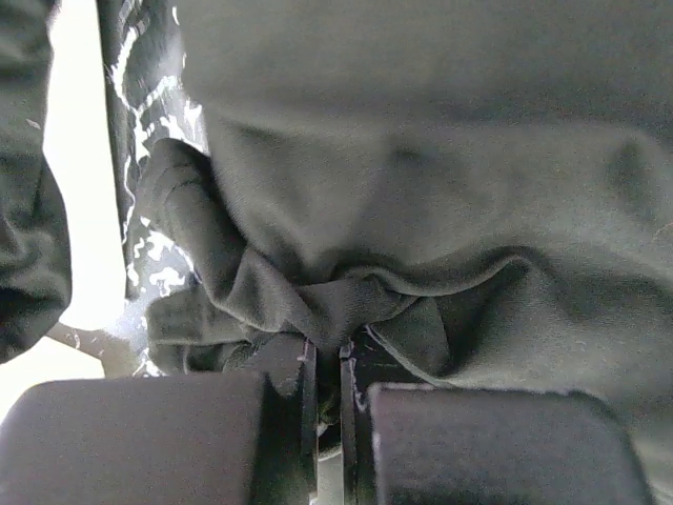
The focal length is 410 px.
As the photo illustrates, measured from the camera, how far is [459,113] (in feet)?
0.383

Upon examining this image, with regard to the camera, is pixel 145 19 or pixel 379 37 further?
pixel 145 19

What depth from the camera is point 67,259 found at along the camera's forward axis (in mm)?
175

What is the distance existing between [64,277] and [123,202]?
0.042 metres

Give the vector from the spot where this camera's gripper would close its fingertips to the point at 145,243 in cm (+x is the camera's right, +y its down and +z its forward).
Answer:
(-9.4, -2.6, 5.4)

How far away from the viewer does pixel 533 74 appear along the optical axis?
0.359 feet

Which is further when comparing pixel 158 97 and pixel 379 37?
pixel 158 97

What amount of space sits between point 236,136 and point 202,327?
6.1cm

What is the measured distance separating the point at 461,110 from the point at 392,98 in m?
0.020

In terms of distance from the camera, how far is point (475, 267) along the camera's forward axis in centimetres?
12.1

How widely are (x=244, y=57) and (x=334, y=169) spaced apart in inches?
1.67

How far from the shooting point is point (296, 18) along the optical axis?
4.52 inches

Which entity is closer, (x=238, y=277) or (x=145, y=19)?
(x=238, y=277)

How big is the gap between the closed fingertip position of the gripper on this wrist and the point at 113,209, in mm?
122

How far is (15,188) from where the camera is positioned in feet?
0.519

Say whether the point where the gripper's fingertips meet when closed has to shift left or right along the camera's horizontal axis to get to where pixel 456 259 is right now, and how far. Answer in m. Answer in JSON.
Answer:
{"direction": "right", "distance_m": 0.037}

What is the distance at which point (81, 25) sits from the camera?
140 mm

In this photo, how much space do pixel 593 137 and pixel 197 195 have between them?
112mm

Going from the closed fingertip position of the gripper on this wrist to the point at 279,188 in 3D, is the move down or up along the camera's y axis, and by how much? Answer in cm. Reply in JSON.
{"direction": "up", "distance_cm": 3.7}

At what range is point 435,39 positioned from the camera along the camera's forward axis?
0.112 metres

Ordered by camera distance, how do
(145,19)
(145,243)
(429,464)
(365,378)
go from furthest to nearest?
(145,243) > (145,19) > (365,378) > (429,464)

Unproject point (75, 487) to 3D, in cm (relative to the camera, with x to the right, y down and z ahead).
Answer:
(-1.8, 1.6, 2.8)

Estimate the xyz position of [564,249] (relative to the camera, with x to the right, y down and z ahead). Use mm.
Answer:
(72, -2, 130)

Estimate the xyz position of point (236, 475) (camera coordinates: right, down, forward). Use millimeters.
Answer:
(-9, 20, 38)

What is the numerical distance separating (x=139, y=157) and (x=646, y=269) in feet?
0.639

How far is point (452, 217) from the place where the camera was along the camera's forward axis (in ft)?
0.389

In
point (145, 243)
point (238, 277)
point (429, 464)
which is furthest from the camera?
point (145, 243)
